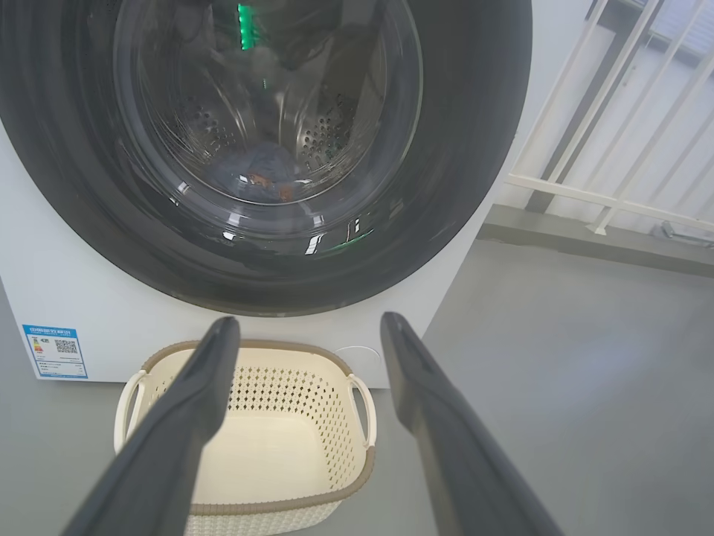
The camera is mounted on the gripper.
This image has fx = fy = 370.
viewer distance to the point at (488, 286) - 1.102 m
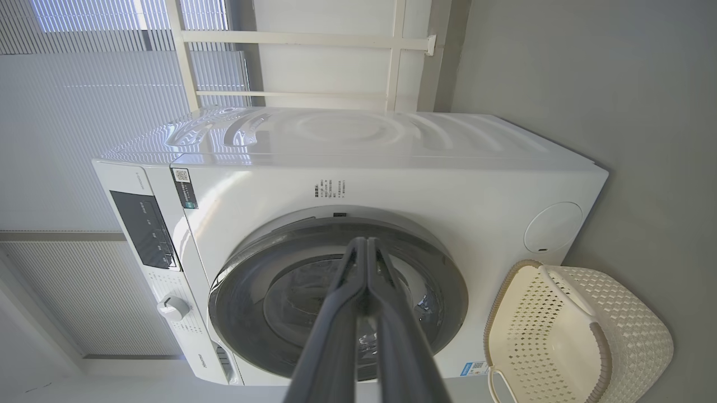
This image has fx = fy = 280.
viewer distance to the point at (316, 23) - 0.998 m
